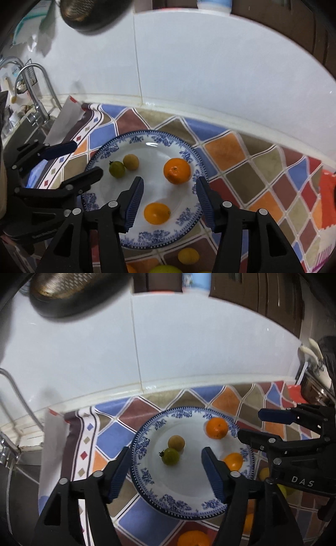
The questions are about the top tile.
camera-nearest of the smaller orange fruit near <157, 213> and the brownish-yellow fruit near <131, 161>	smaller orange fruit
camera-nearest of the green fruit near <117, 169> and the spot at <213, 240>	spot at <213, 240>
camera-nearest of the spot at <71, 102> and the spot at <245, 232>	spot at <245, 232>
